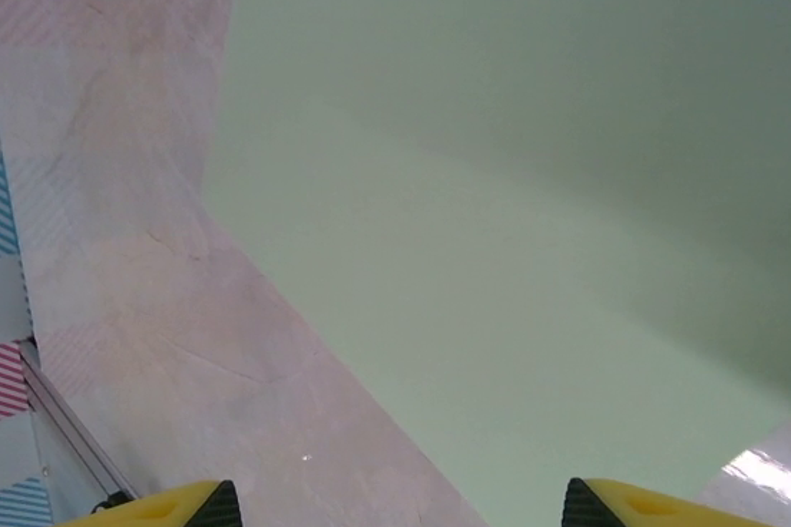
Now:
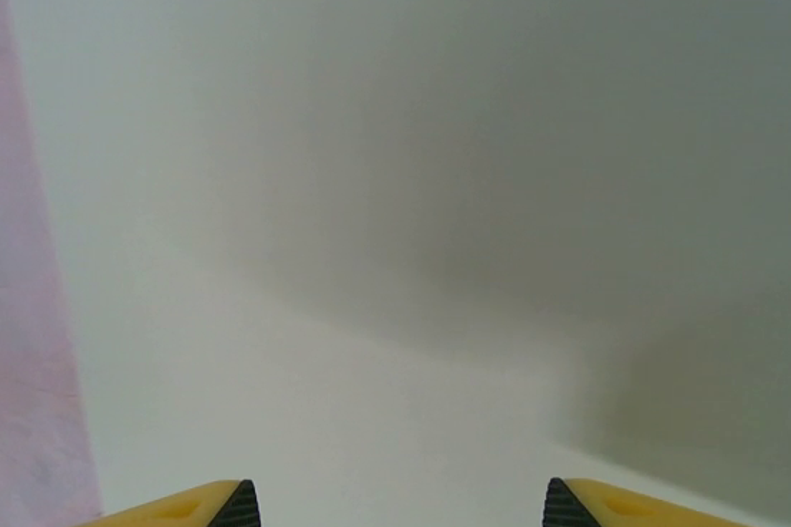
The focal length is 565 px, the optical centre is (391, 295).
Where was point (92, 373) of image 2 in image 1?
[660, 320]
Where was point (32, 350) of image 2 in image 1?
[542, 272]
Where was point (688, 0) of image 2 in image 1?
out of view
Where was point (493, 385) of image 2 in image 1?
out of view
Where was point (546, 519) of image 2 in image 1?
on the gripper
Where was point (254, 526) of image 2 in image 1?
on the gripper
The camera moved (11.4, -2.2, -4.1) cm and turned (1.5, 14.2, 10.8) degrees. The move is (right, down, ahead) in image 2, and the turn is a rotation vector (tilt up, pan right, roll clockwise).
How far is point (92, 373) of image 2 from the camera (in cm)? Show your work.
Same point in image 1: (660, 320)
Lens distortion: small
Corrected for the turn = (660, 320) rotated by (-1.5, -14.2, -10.8) degrees = (506, 298)
Parallax in x = 506 - 92 = 414 px
Pixels from centre = 506 - 391 = 115 px
Depth = (focal length × move right - pixels from centre × move ahead) / parallax = (565 × 11.4 - 115 × (-4.1)) / 414 = (6441 - (-471.5)) / 414 = 6912.5 / 414 = 16.7 cm
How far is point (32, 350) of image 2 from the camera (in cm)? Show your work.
Same point in image 1: (542, 272)
Lens distortion: small
Corrected for the turn = (542, 272) rotated by (-1.5, -14.2, -10.8) degrees = (394, 273)
Parallax in x = 394 - 32 = 362 px
Pixels from centre = 394 - 391 = 3 px
Depth = (focal length × move right - pixels from centre × move ahead) / parallax = (565 × 11.4 - 3 × (-4.1)) / 362 = (6441 - (-12.3)) / 362 = 6453.3 / 362 = 17.8 cm
